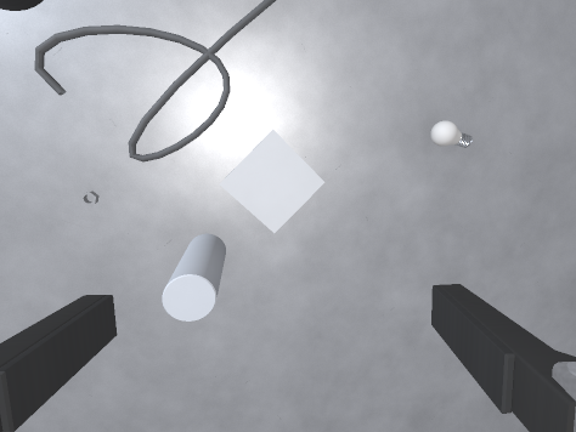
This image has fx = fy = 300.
**Give me the direct distance from the bulb at pixel column 449, row 135 to the tile at pixel column 272, row 182.
(1) 9 centimetres (2) 5 centimetres (3) 16 centimetres (4) 3 centimetres**
3

**How far do you reckon the cylinder at pixel column 196, row 279 is from the spot at pixel column 303, row 295?
(1) 13 centimetres (2) 25 centimetres (3) 7 centimetres (4) 49 centimetres**
1

**Estimate how far from the lens the nut at pixel column 85, row 198 is.
(1) 148 centimetres (2) 81 centimetres (3) 45 centimetres (4) 25 centimetres**
4

**Tell me the distance between the nut at pixel column 85, row 198 and the spot at pixel column 284, row 70.
(1) 27 centimetres (2) 19 centimetres (3) 13 centimetres (4) 9 centimetres**
2

**Can you tell me whether the cylinder at pixel column 196, row 279 or the bulb at pixel column 449, row 135 is closer to the camera?
(1) the bulb (2) the cylinder**
2

**The spot at pixel column 450, row 178 is how far from the spot at pixel column 342, row 26?
(1) 31 centimetres (2) 17 centimetres**
2

**Distance from the spot at pixel column 530, row 50 to the spot at pixel column 359, row 197?
(1) 13 centimetres (2) 21 centimetres**
2

**Looking at this photo, what's the depth of the tile at pixel column 272, row 182?
(1) 55 centimetres (2) 26 centimetres (3) 18 centimetres (4) 38 centimetres**
2

